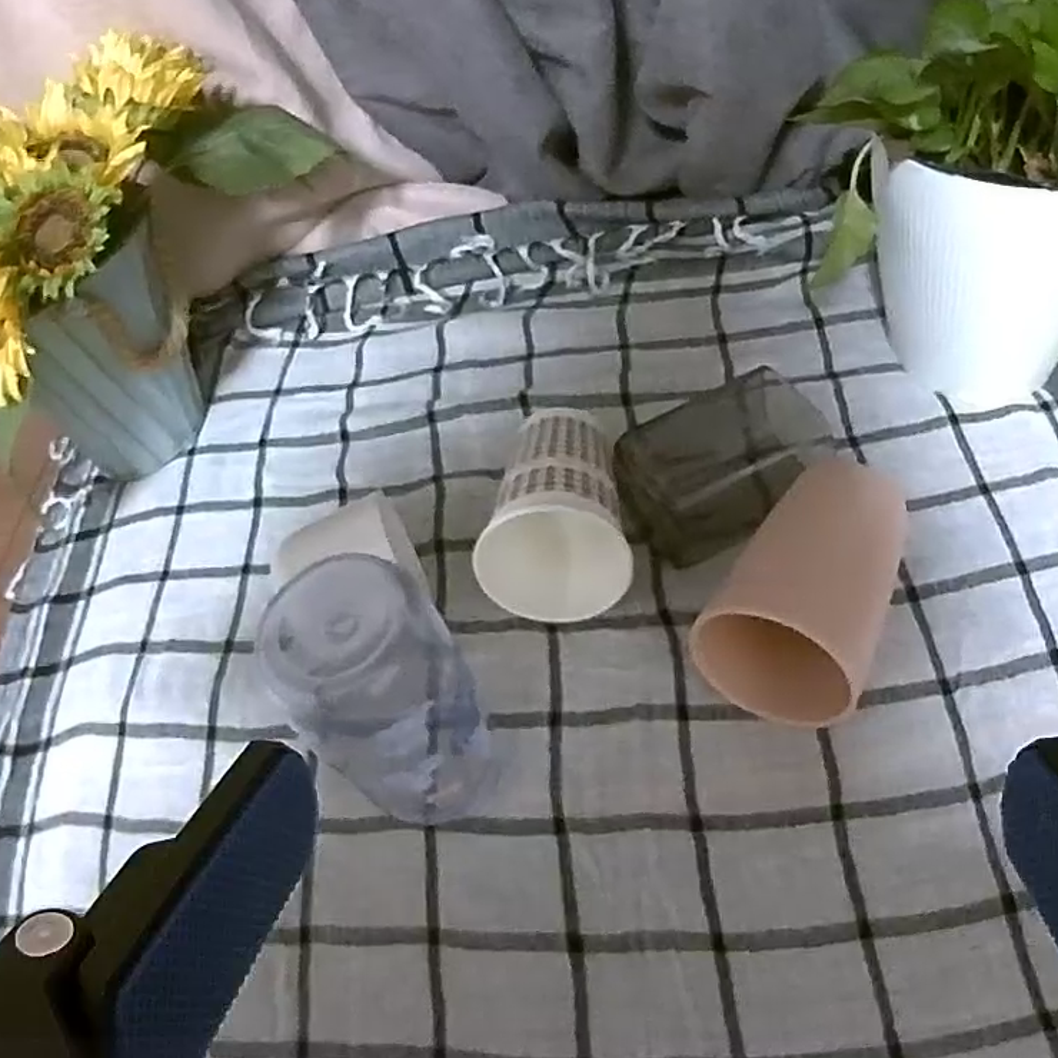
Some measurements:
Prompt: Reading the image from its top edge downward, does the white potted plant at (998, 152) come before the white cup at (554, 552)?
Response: yes

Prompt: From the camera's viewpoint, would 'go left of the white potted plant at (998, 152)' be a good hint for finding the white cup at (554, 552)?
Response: yes

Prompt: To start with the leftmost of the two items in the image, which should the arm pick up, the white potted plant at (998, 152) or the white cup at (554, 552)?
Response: the white cup

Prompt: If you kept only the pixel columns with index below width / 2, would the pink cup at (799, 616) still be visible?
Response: no

